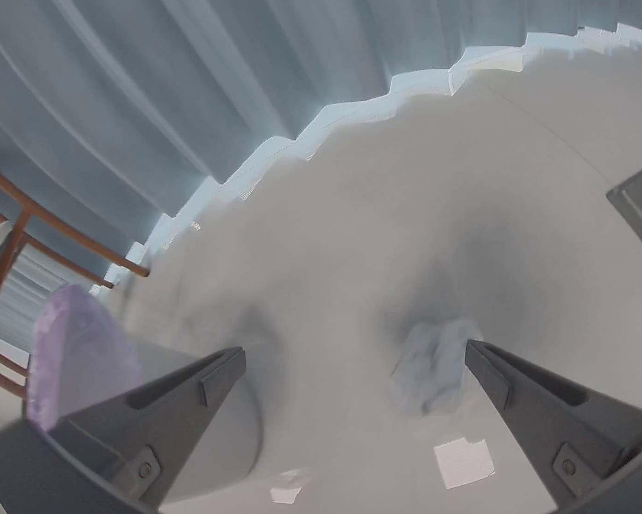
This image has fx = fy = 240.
Please report the distance between the lens and the spot at pixel [295, 45]. Give it in centimeters. -> The estimated depth of the spot at pixel [295, 45] from the camera is 39.6 centimetres.
What is the depth value of the spot at pixel [435, 443]? Give it in centimeters. -> Looking through the camera, the spot at pixel [435, 443] is about 18.2 centimetres away.
I want to know how far the spot at pixel [295, 45] is from the spot at pixel [247, 324]. Give it in centimeters. -> The Euclidean distance from the spot at pixel [295, 45] to the spot at pixel [247, 324] measures 55.0 centimetres.
Find the depth of the spot at pixel [307, 103]. Give it in centimeters. -> The spot at pixel [307, 103] has a depth from the camera of 50.0 centimetres.
the depth at the spot at pixel [247, 324]? Give it in centimeters. -> The camera depth at the spot at pixel [247, 324] is 37.2 centimetres.
Depth-wise, the spot at pixel [340, 290] or the spot at pixel [297, 187]: which comes first? -> Comparing the spot at pixel [340, 290] with the spot at pixel [297, 187], the nearer to the camera is the spot at pixel [340, 290].
